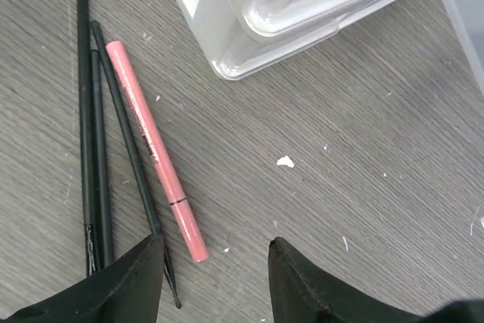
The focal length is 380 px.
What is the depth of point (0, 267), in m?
0.198
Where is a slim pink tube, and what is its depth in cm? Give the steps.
Location: (116, 51)
Edges: (112, 42), (202, 260)
Span in pixels = sqrt((202 - 112)**2 + (260 - 42)**2) = 236 px
Physical span ~ 12.6 cm
Depth = focal length * physical span / span in pixels = 380 * 12.6 / 236 = 20.3 cm
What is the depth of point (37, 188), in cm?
20.0
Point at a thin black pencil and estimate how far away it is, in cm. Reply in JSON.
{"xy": [145, 190], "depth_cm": 20.8}
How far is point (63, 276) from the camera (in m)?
0.205
